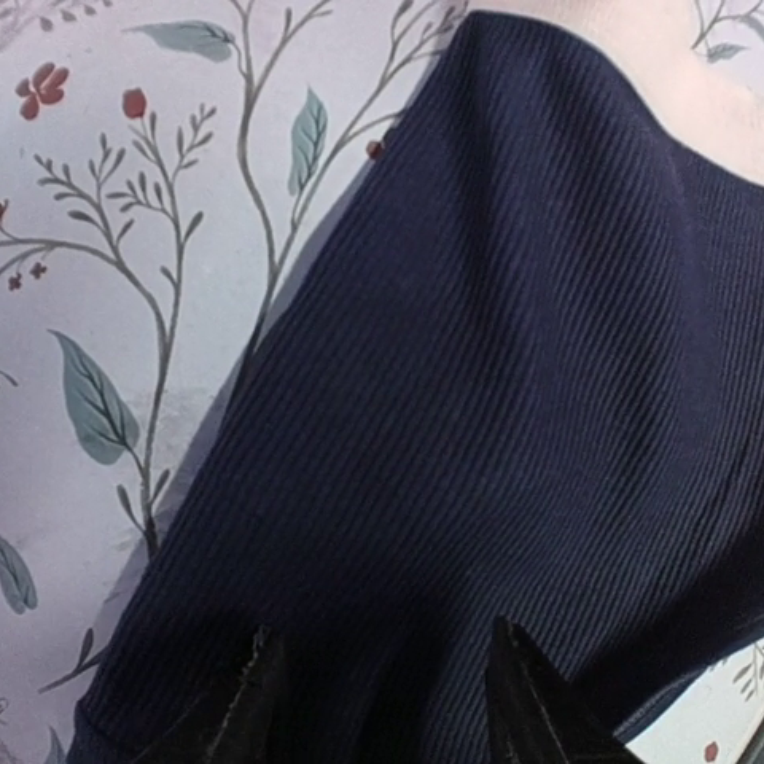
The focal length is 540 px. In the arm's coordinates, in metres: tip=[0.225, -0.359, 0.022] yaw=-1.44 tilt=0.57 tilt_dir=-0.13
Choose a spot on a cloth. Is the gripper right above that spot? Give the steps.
Cloth: pixel (541, 397)
Where the gripper would land: (381, 631)
Offset right in the image: about 0.034 m
Offset up in the image: about 0.048 m
Image right, in the arm's axes = (cos(yaw), sin(yaw)) = (cos(-1.44), sin(-1.44)) = (0.130, -0.991)
Image up, in the arm's axes = (-sin(yaw), cos(yaw)) = (0.991, 0.130)
Move = offset right * image right + offset up * image up = 0.034 * (0.130, -0.991) + 0.048 * (0.991, 0.130) = (0.052, -0.027) m
Goal = tip + move = (0.225, -0.359) + (0.052, -0.027) = (0.277, -0.386) m
Distance to move = sqrt(0.052^2 + (-0.027)^2) = 0.059 m
Lined up (within 0.02 m)? 0.059 >= 0.02, so no
